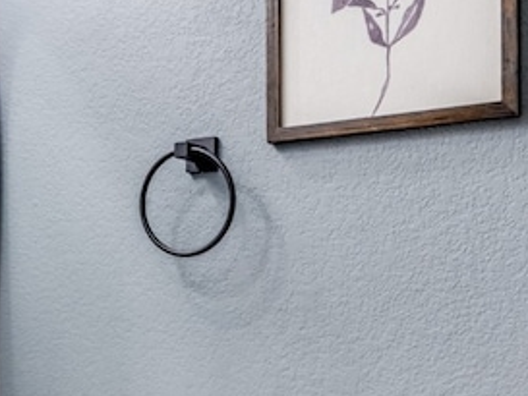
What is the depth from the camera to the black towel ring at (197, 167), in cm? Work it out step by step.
Opposite edges: (187, 139), (187, 260)
Actual size across the view ≈ 16.6 cm
Apparent size = 260 - 139 = 121 px
Focal length ≈ 920 px
Distance from the camera = focal length · actual size / apparent size = 920 · 16.6 / 121 = 126.2 cm
